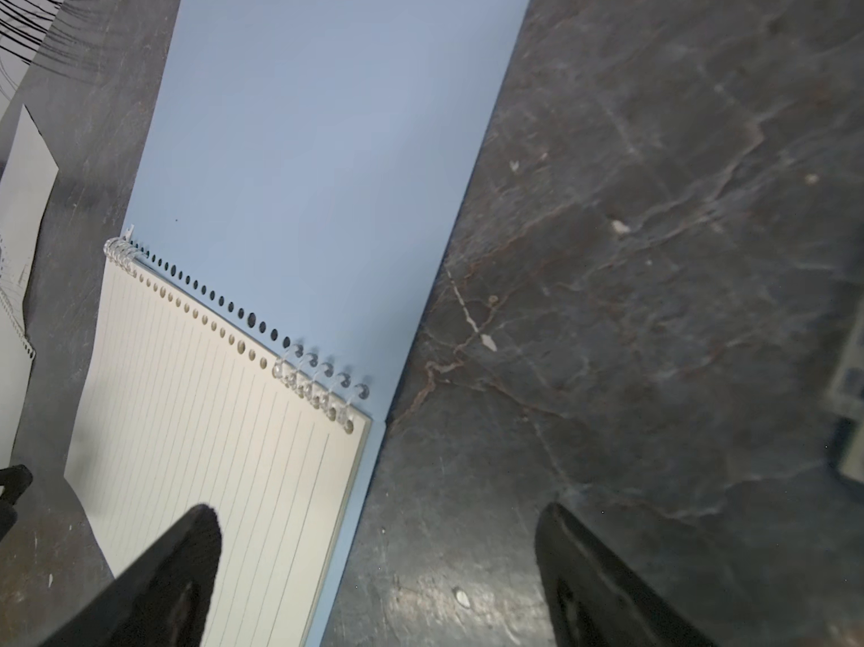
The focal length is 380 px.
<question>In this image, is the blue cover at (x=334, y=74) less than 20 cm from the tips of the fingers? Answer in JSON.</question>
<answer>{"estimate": true}</answer>
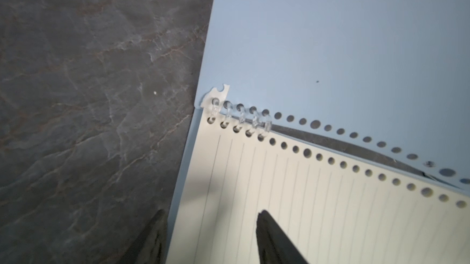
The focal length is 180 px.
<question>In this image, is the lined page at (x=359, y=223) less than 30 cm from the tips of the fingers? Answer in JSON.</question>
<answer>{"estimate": true}</answer>
